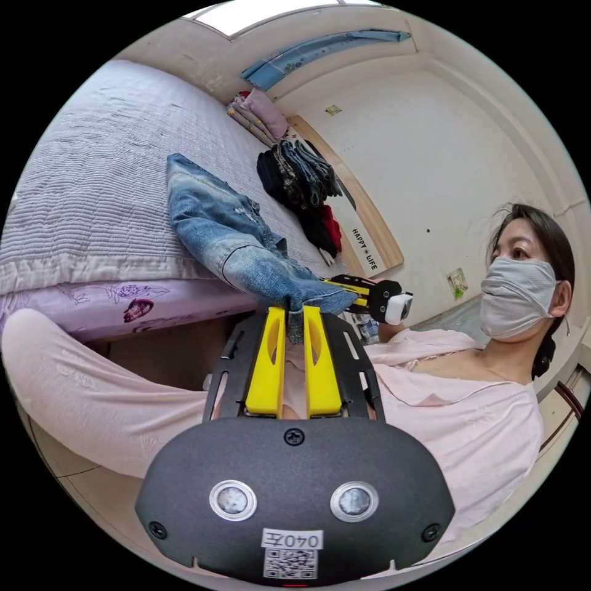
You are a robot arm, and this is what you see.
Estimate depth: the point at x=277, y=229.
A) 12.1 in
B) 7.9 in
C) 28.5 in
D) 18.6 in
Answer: C) 28.5 in
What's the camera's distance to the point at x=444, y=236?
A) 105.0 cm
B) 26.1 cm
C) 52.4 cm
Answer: A) 105.0 cm
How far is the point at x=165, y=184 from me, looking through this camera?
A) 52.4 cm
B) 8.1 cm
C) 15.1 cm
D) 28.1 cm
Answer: D) 28.1 cm
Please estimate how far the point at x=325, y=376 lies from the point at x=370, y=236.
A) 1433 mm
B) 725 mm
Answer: A) 1433 mm
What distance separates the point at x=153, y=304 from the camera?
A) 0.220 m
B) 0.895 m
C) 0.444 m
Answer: A) 0.220 m
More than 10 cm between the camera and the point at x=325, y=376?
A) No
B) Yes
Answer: A) No
